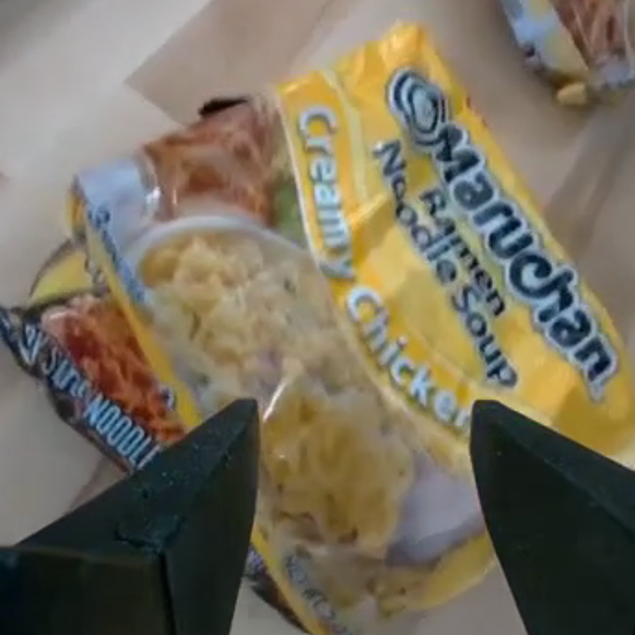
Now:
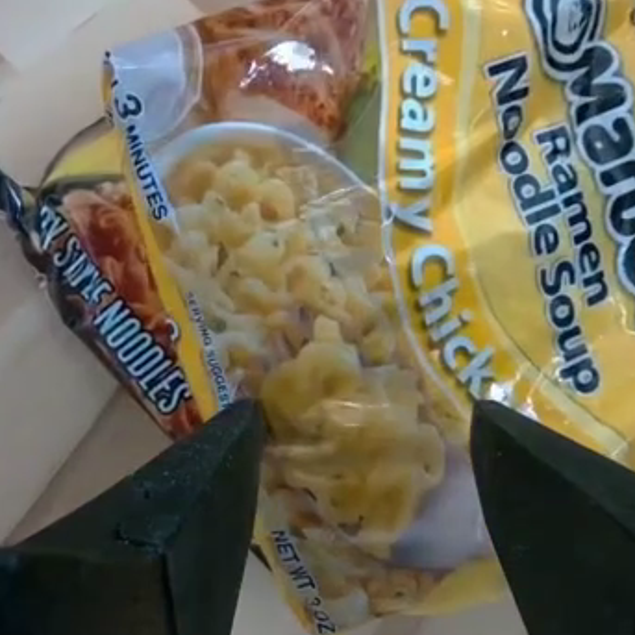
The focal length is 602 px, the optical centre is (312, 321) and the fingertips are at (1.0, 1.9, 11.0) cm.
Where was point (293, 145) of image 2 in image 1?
[237, 228]
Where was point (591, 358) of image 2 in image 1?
[506, 357]
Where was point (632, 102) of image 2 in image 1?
[484, 161]
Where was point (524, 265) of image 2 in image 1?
[437, 293]
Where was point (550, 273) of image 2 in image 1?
[458, 296]
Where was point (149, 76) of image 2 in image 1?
[113, 190]
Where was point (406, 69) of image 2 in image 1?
[311, 161]
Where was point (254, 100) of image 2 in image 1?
[200, 200]
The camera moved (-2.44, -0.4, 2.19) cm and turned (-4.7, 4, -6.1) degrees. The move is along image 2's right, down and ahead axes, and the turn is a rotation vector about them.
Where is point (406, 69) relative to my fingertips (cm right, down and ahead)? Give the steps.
In image 1: (311, 161)
Lens distortion: small
With the camera's turn undone = (311, 161) rotated by (4.7, -4, 6.1) degrees = (289, 105)
Disparity in x = 289 − 406 = -117 px
Pixels from centre = 289 − 312 = -23 px
Depth = (focal length × move right − pixels from centre × move ahead) ÷ disparity = (602 × (-2.44) − (-23) × 2.19) ÷ (-117) = (-1468.88 − (-50.37)) ÷ (-117) = -1418.51 ÷ (-117) = 12.1 cm
Right of the camera = (x − centre x) × depth ÷ focal length = (406 − 312) × 12.1 ÷ 602 = 1.9 cm
Down from the camera = (y − centre y) × depth ÷ focal length = (69 − 321) × 12.1 ÷ 602 = -5.1 cm
From the fingertips = (right, down, depth) − fingertips = (1.9, -5.1, 12.1) − (1.0, 1.9, 11.0) = (0.9, -7.0, 1.1) cm
Would closing now pinch that exact spot? no
